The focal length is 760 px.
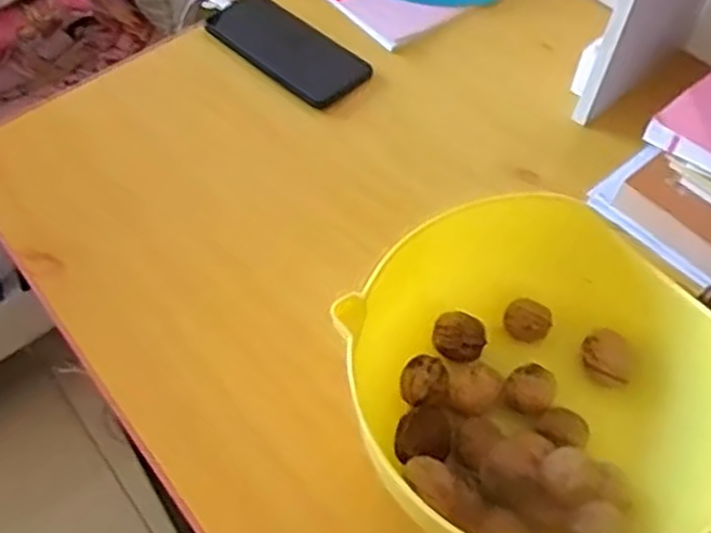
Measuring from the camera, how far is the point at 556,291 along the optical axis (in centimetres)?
53.0

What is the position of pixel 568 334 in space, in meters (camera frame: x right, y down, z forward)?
(0.143, 0.044, 0.538)

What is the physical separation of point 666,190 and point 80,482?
1.142 meters

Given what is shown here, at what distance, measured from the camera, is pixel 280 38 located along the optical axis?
683 mm

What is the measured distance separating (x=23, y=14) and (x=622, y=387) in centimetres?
73.0

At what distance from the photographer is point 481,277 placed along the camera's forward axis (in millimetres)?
522

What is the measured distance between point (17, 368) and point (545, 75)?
2.892 ft

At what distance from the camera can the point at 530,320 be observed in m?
0.528

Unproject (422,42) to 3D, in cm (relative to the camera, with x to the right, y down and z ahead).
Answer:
(6.3, -21.2, 70.4)

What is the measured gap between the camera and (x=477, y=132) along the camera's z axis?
72.4 cm

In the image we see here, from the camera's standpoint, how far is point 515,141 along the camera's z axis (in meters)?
0.729

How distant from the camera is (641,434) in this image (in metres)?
0.505

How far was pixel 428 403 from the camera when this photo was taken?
1.607 ft

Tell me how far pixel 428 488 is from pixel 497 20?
0.457 meters

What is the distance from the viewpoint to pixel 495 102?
715 mm

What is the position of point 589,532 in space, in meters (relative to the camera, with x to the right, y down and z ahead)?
(0.125, 0.142, 0.442)
